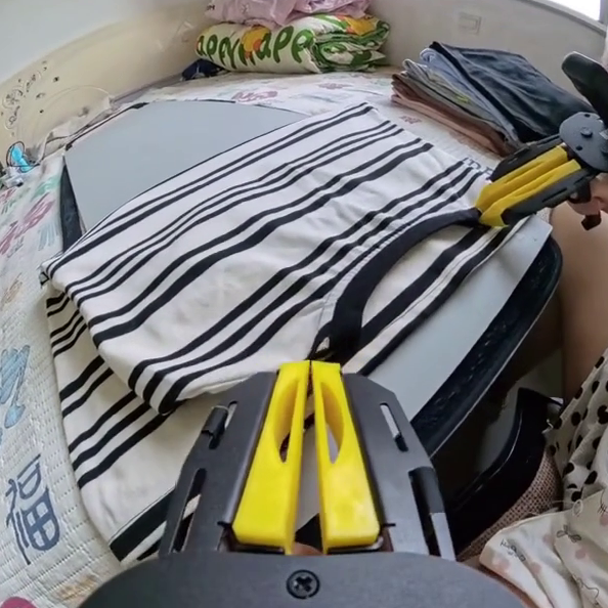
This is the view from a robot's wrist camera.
What's the z-distance of pixel (273, 222) from the camera, in millimetres?
Answer:
362 mm.
Say the depth of pixel (142, 199). Report lengths in millimetres.
Answer:
447 mm.
If I drew a straight line from pixel (552, 231) to pixel (389, 168), how long would it be, in millimetres?
Answer:
284 mm.
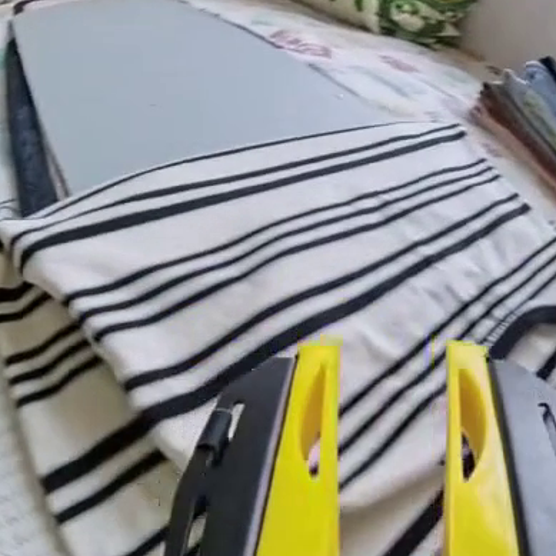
What's the z-distance of pixel (413, 89) from the camera, in millimetres?
Answer:
972 mm.
Say the depth of pixel (298, 47). Report lengths in millimetres.
Answer:
1014 mm.
If I drew a straight line from pixel (506, 545) to pixel (66, 386), how long would it be, in millimetres?
Answer:
320 mm.
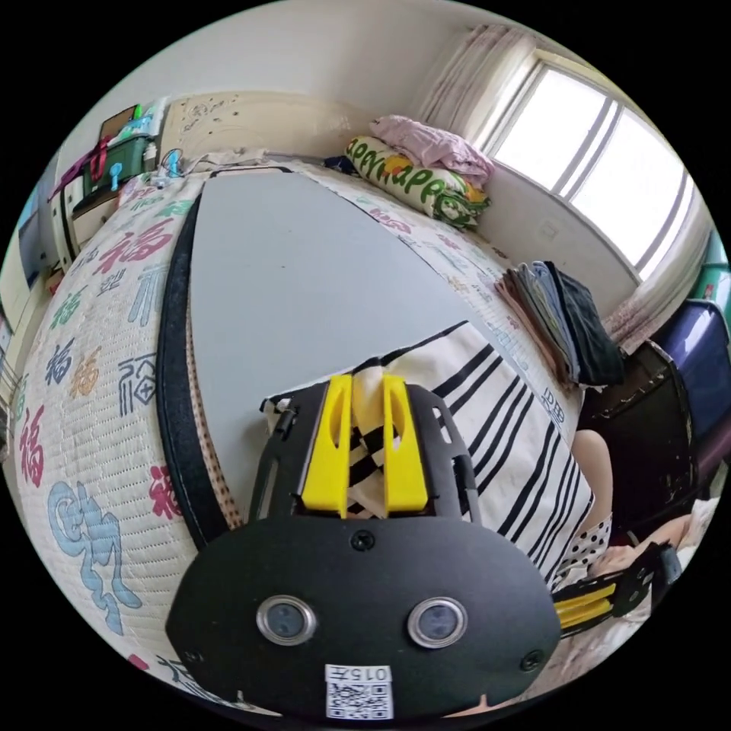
What's the z-distance of pixel (209, 212) from the camera, in millimetres?
Answer:
398 mm.
Say the depth of pixel (189, 318). Report lengths in millimetres.
Answer:
233 mm.
If I drew a straight line from pixel (508, 303) to pixel (257, 352), how long would it be, in millimetres?
Answer:
825 mm.
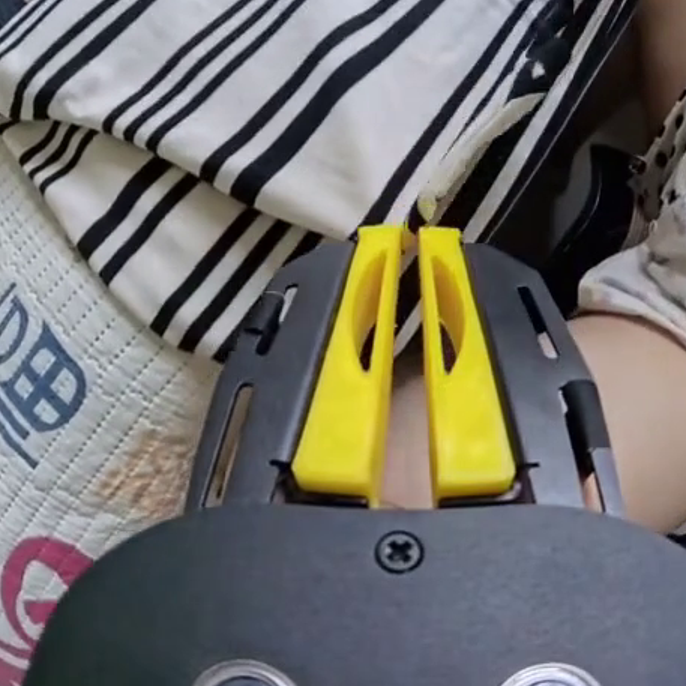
What's the z-distance of pixel (353, 23) from the camera, in millimetres?
Answer:
264 mm.
Say the depth of pixel (198, 296). Report lengths in millimetres.
Answer:
255 mm.
If I drew a straight line from pixel (57, 242) to pixel (198, 296), how long would it be, in millimetres?
Answer:
120 mm.
